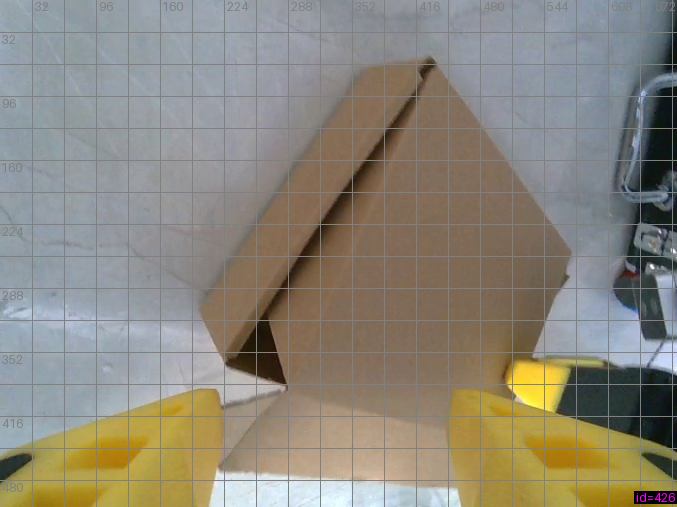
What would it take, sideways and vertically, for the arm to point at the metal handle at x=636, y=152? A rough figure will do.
right: 25 centimetres, up: 0 centimetres
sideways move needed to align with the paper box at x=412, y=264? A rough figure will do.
right: 3 centimetres
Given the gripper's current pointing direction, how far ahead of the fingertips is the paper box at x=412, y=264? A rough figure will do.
9 centimetres
